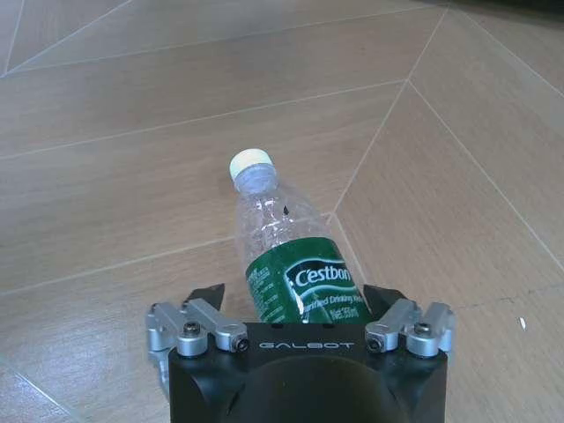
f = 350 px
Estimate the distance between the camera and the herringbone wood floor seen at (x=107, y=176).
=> About 298 mm from the camera.
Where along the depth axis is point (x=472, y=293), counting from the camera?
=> It's about 262 mm away.
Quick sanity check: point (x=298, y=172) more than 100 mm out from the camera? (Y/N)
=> Y
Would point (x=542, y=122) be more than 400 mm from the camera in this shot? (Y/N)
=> N
